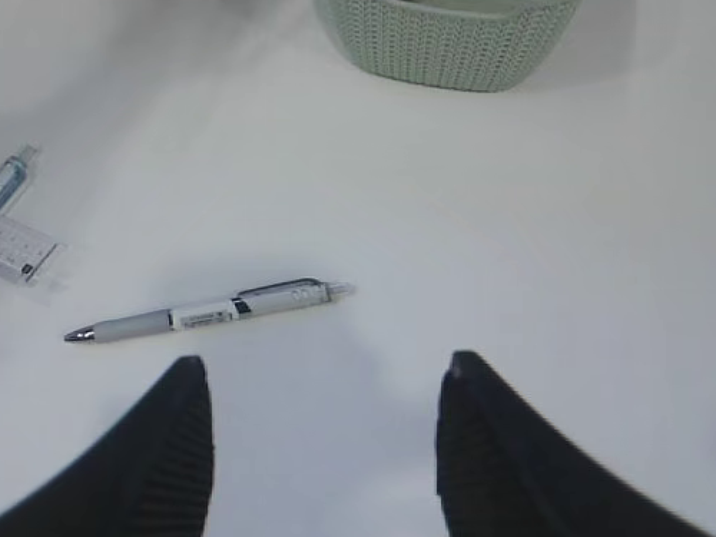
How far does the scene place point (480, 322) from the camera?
37.7 cm

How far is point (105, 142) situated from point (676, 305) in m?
0.339

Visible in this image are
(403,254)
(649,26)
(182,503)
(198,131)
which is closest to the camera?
(182,503)

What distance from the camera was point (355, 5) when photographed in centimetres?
38.8

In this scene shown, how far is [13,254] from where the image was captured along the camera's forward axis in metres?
0.384

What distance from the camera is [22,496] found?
0.335m

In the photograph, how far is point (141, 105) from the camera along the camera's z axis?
1.426ft

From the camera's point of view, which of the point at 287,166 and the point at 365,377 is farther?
the point at 287,166

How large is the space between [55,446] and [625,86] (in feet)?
1.272

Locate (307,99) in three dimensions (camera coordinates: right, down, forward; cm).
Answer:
(-3.2, -10.7, 43.9)

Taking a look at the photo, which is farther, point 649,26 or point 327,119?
point 649,26

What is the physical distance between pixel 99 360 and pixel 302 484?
0.123 meters

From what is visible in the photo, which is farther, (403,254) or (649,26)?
(649,26)

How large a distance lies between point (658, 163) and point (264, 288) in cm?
24.3

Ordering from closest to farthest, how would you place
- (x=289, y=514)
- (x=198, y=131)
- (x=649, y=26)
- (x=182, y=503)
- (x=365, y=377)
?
(x=182, y=503), (x=289, y=514), (x=365, y=377), (x=198, y=131), (x=649, y=26)

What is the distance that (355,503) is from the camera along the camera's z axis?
1.105 ft

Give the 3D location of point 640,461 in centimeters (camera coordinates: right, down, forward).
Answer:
(13.4, 9.1, 34.8)

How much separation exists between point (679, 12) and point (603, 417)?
28.7cm

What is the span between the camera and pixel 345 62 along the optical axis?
45.3cm

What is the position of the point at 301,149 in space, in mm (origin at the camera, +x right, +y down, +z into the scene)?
(-34, -72, 422)

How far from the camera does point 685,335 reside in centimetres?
37.6

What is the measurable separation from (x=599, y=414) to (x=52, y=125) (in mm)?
354

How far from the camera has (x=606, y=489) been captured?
0.265ft
